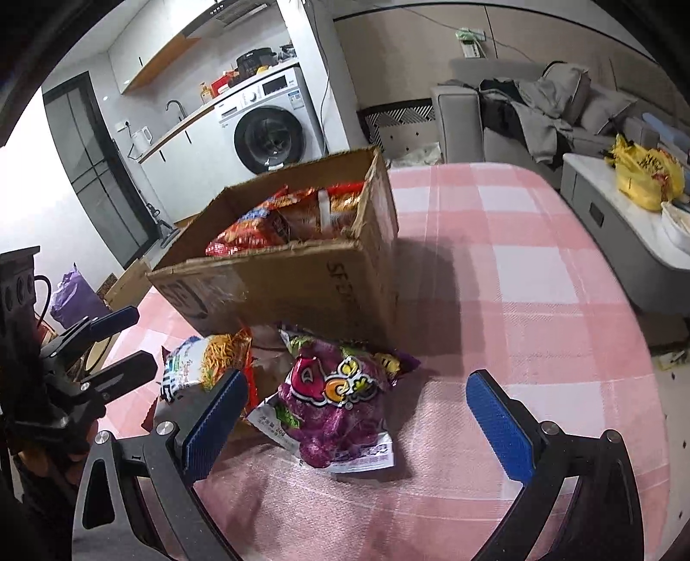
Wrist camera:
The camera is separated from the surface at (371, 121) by 71.2 inches.
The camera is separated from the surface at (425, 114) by 65.5 inches.
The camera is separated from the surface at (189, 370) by 6.5 inches.
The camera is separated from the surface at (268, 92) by 50.5 inches.
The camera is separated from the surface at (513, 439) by 2.5 inches.
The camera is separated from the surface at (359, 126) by 69.5 inches.
